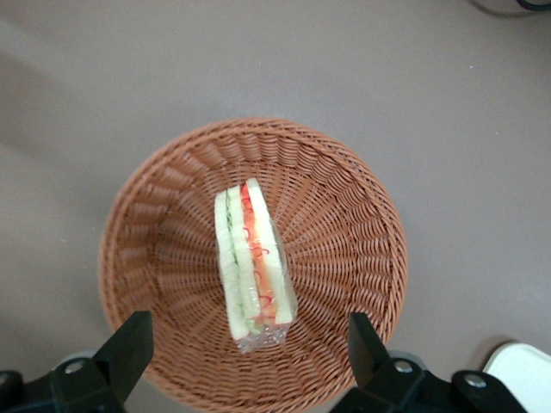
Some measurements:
- Could you check whether the gripper is right or left of the basket at 344,215 in this image?
- Left
- To bring the tray at 526,373 to the sandwich, is the motion to the right or to the left in the image?
- Left
- The sandwich is the target. Does the tray at 526,373 need to go farther from the camera or closer to it to reach it? Answer with one word.
- Closer
- In the image, to move the tray at 526,373 to the basket at 344,215, is the direction down or up?
- Up
